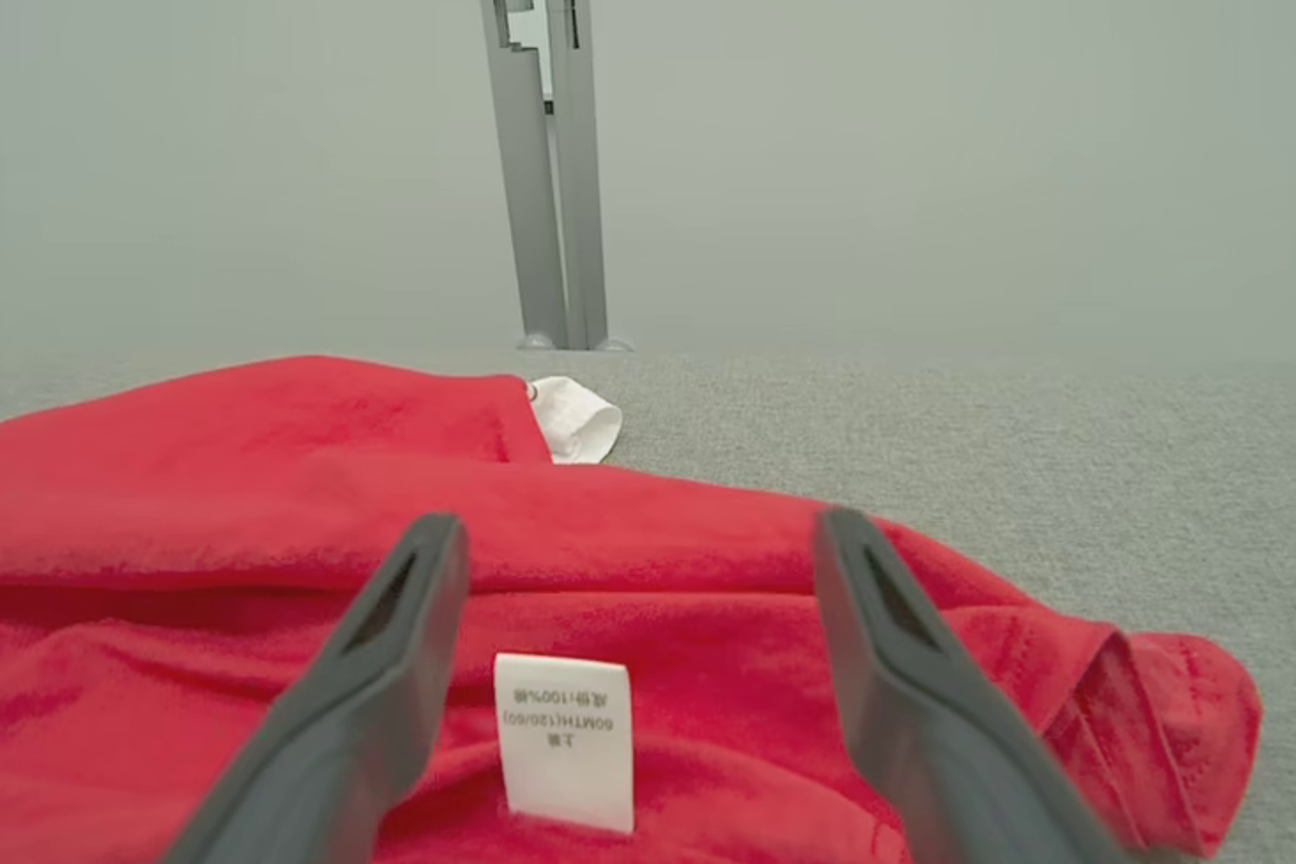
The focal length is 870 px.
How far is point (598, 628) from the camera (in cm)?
19.8
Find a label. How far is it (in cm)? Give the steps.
Location: (563, 697)
Edges: (500, 745), (631, 742)
Apparent size = √((631 - 500)² + (745 - 742)²) = 131 px
Real size ≈ 2.5 cm
Distance from the camera = focal length × real size / apparent size = 870 × 2.5 / 131 = 16.6 cm
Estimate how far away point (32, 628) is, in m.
0.247
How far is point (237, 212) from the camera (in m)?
0.737
